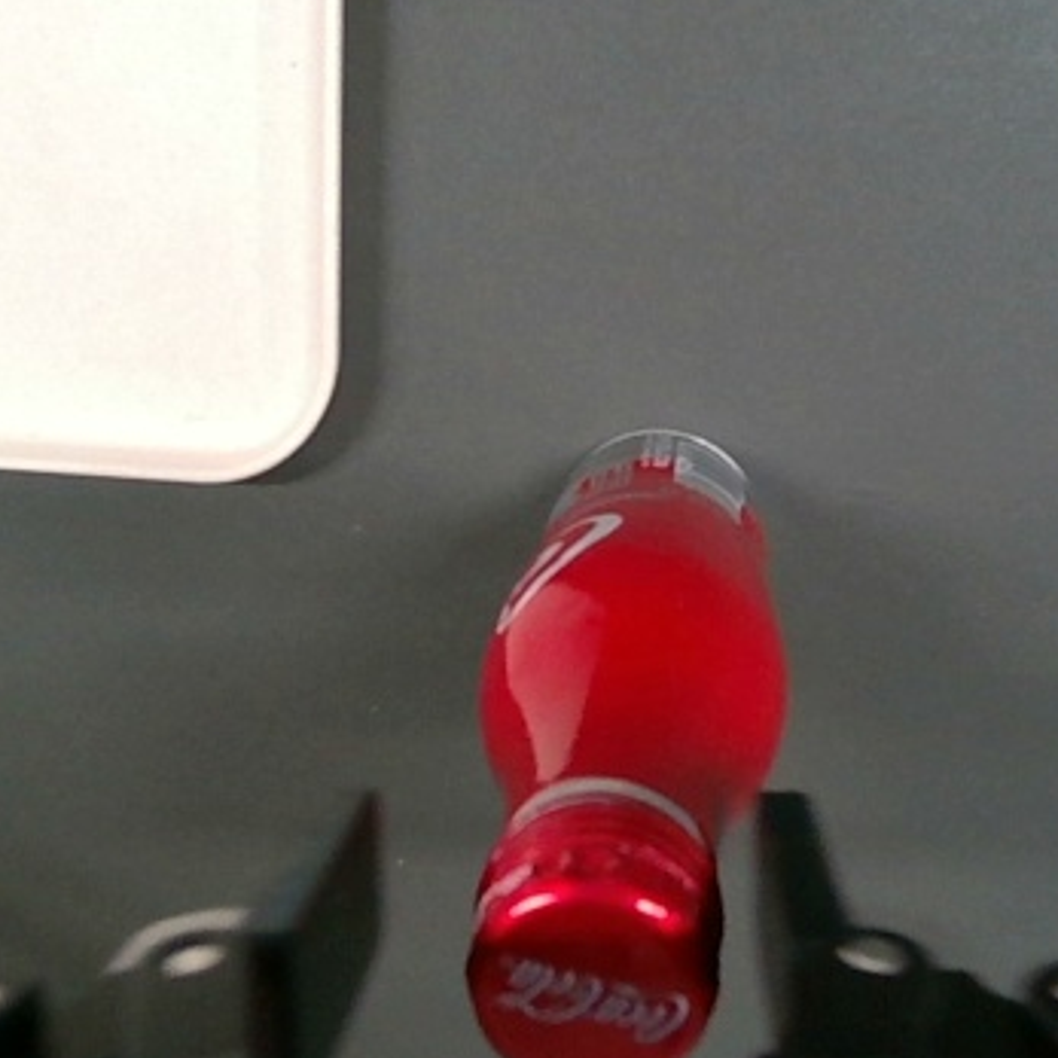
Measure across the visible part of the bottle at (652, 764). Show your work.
Real size ≈ 4.2 cm
Opposite edges: (486, 752), (769, 774)
Apparent size = sqrt((769 - 486)^2 + (774 - 752)^2) = 284 px
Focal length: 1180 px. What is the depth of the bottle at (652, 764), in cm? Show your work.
Depth = focal length * real size / apparent size = 1180 * 4.2 / 284 = 17.5 cm
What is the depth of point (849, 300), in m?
0.289
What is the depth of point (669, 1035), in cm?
12.8
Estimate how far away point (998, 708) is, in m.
0.305
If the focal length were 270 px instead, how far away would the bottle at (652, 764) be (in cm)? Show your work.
Depth = focal length * real size / apparent size = 270 * 4.2 / 284 = 4.0 cm
